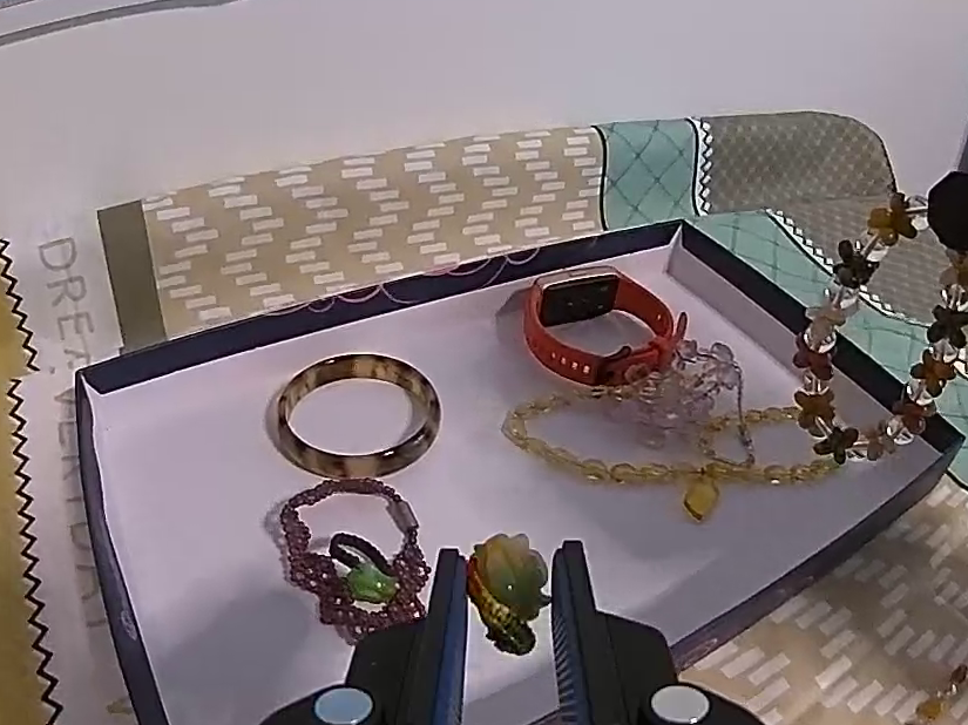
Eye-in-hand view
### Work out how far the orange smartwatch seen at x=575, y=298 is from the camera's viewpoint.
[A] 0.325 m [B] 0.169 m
A

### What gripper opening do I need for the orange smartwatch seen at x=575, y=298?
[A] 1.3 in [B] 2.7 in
B

